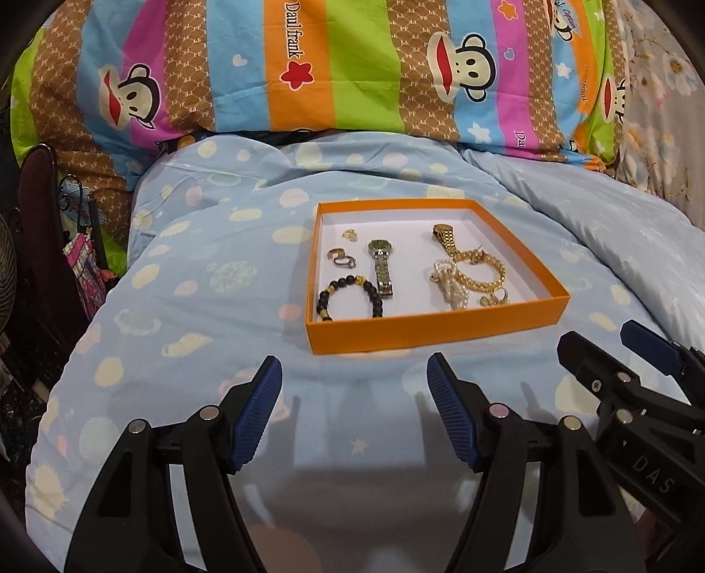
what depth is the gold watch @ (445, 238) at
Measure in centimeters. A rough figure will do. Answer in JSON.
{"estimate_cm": 28}
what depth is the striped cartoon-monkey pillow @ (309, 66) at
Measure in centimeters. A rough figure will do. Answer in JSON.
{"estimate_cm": 42}
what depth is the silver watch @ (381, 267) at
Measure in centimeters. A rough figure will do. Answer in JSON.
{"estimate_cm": 25}
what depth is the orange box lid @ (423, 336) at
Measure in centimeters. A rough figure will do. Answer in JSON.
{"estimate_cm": 17}
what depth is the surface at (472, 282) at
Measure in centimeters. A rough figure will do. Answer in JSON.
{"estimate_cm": 22}
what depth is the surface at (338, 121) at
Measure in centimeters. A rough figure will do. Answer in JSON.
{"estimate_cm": 48}
